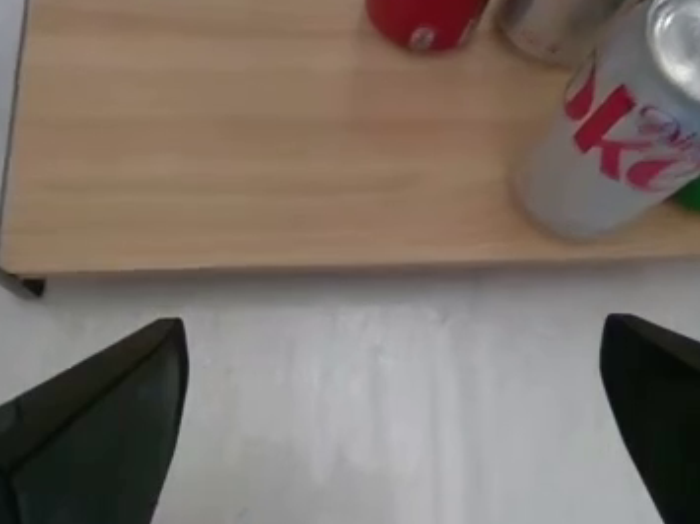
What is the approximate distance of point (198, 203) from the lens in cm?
30.0

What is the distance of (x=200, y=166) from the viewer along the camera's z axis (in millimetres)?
307

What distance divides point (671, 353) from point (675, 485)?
18 mm

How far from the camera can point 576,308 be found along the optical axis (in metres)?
0.364

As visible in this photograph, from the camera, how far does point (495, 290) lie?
1.185ft

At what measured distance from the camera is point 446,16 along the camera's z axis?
0.314 meters

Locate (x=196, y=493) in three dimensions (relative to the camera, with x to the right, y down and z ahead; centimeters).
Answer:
(-7.4, 11.1, 30.6)

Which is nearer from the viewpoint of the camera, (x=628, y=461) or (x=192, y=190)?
(x=192, y=190)

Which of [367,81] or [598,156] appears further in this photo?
[367,81]

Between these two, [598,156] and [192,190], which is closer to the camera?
[598,156]

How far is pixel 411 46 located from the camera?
0.336 m

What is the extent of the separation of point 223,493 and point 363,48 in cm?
23.9

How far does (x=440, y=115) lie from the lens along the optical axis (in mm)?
333

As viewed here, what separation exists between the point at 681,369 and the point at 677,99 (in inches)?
6.40

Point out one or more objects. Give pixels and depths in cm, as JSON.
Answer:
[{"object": "shelf", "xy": [261, 113], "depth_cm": 32.0}]

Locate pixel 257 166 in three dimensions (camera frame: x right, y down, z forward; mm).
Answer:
(-45, -47, 310)

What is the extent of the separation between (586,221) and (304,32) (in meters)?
0.175

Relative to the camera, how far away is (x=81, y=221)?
291 millimetres
